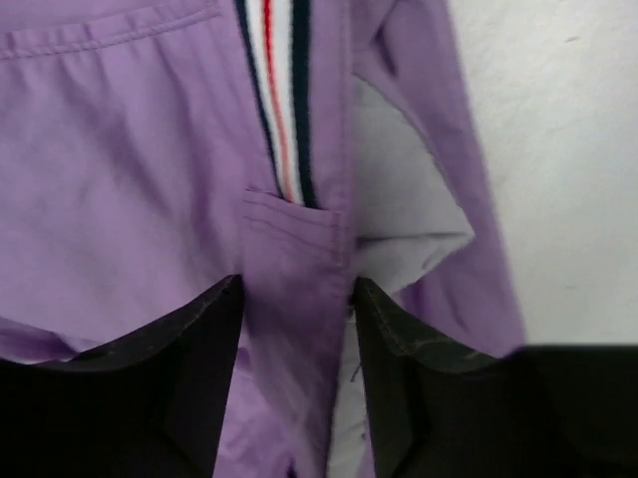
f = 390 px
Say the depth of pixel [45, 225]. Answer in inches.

I'd estimate 7.6 in.

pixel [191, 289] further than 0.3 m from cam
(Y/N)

N

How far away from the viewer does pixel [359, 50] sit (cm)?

The depth is 16.6 cm.

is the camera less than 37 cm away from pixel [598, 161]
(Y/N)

Y

